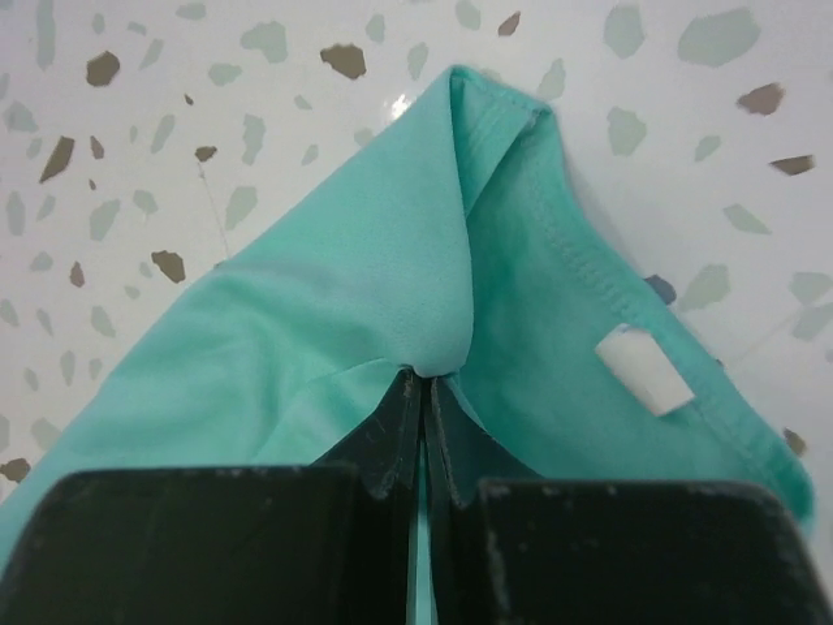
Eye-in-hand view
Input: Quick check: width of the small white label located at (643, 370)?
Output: 1.5 centimeters
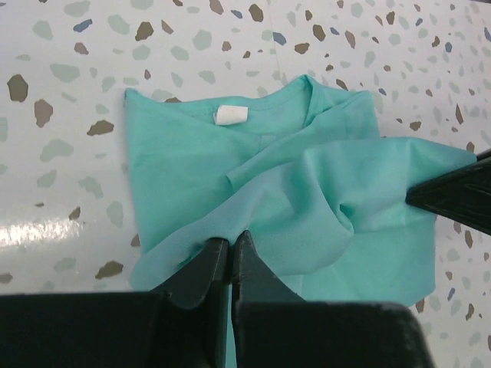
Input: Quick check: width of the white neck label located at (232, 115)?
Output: 1.6 centimeters
